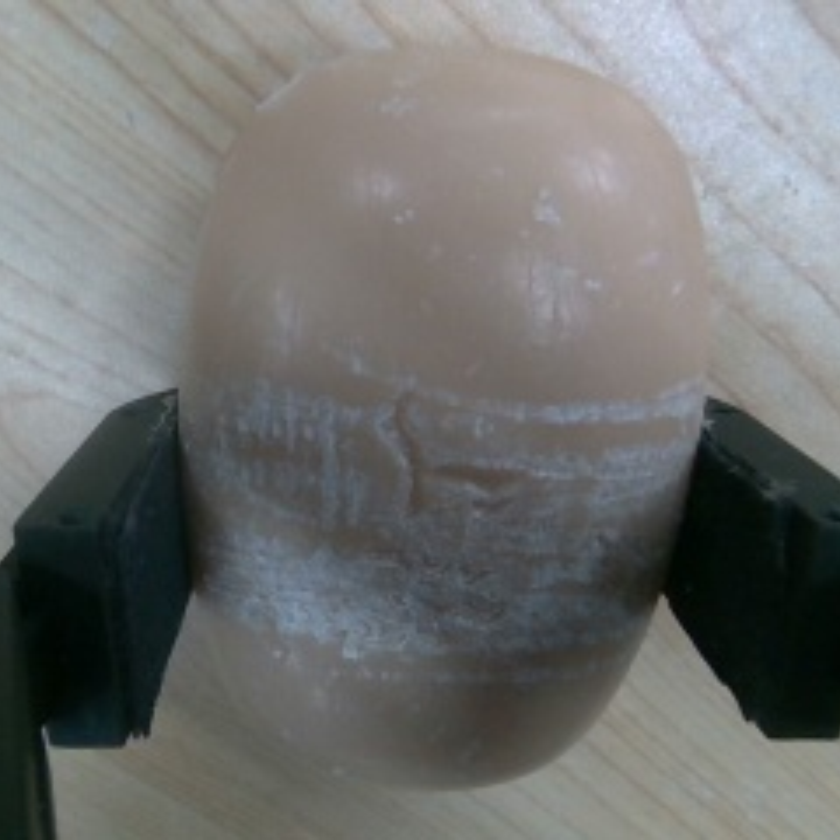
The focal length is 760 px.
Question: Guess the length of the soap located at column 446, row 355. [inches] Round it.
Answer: around 3 inches

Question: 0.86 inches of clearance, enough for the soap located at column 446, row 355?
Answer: no

